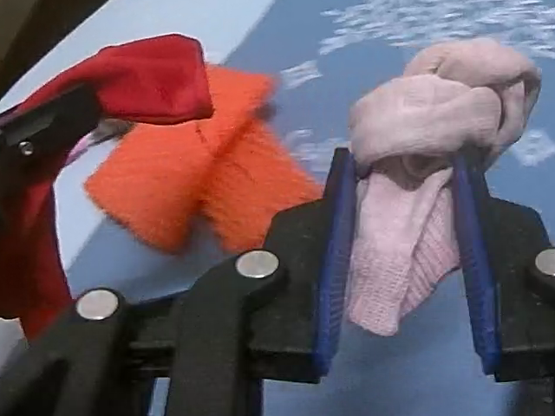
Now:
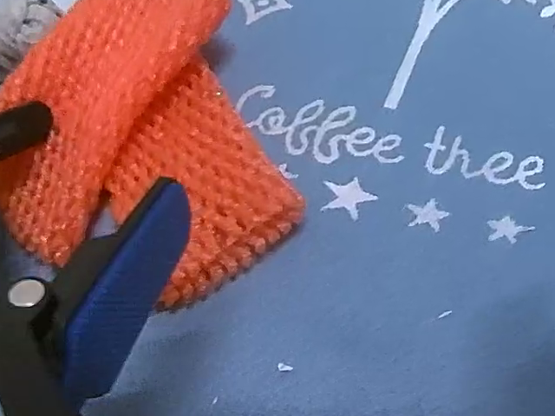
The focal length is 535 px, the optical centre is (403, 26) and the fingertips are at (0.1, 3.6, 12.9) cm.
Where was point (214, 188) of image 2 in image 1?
[273, 199]
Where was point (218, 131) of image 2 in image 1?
[273, 160]
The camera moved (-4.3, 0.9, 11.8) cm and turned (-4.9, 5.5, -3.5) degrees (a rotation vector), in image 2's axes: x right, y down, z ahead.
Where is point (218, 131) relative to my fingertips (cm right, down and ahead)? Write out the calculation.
In image 1: (273, 160)
Lens distortion: too large to triangulate
Estimated depth: about 19.4 cm
Right of the camera: about -7.1 cm
Down from the camera: about 4.0 cm
From the fingertips = (right, down, depth) - fingertips = (-7.1, 4.0, 19.4) - (0.1, 3.6, 12.9) = (-7.2, 0.4, 6.5) cm
Between the fingers? no
